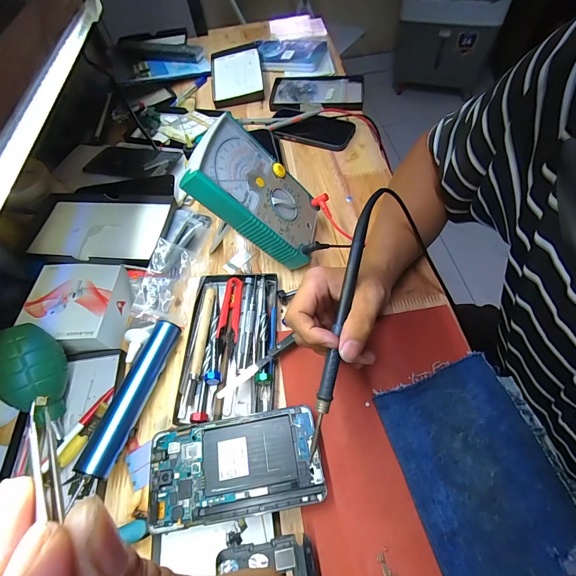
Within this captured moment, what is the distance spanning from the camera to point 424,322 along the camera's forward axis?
356 mm

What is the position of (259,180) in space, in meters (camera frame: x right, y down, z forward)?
(-0.031, -0.119, 0.356)

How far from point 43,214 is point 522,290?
0.56m

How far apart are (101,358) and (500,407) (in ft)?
1.38

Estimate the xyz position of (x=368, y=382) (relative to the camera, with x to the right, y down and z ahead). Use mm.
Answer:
(80, 94, 319)

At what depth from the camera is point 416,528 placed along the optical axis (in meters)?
0.26

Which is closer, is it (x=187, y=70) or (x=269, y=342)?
(x=269, y=342)

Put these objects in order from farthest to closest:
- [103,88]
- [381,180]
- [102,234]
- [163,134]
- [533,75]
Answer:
1. [103,88]
2. [163,134]
3. [381,180]
4. [102,234]
5. [533,75]

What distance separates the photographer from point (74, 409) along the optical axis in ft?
1.12

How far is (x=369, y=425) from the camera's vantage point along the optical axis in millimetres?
303

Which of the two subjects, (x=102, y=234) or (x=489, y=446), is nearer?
(x=489, y=446)

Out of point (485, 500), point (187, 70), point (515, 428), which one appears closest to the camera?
point (485, 500)

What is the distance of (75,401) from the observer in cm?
34.7

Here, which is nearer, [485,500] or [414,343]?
[485,500]

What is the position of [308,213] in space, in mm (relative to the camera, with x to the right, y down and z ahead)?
(27, -96, 414)

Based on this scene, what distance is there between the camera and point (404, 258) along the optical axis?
0.35 m

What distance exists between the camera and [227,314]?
0.37 m

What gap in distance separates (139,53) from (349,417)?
927 mm

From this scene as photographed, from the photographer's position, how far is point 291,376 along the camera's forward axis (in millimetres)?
339

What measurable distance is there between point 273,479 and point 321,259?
0.25 meters

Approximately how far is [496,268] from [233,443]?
1268 millimetres

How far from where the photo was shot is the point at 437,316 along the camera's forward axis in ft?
1.18

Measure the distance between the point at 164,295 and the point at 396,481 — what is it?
0.987ft
